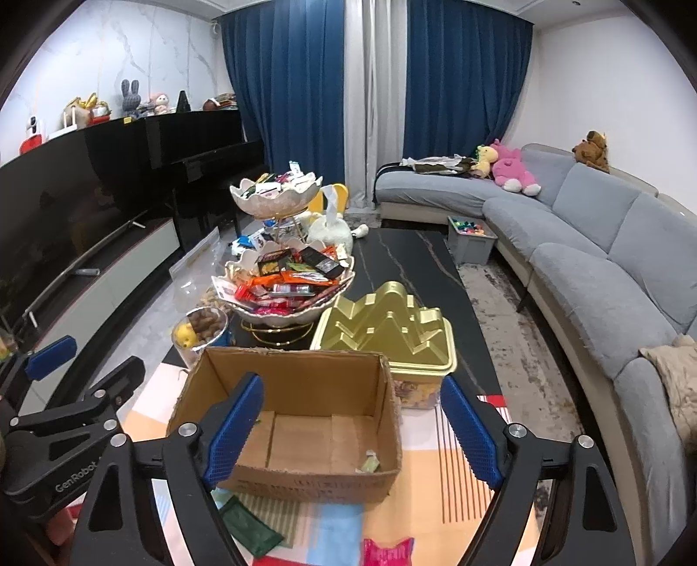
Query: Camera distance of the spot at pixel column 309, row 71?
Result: 172.2 centimeters
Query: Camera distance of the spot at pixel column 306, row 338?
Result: 53.1 centimeters
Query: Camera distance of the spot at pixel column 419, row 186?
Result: 164.1 centimeters
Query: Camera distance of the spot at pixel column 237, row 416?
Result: 8.5 centimeters
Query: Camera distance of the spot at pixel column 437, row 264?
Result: 77.6 centimeters
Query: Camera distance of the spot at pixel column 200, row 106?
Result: 175.2 centimeters
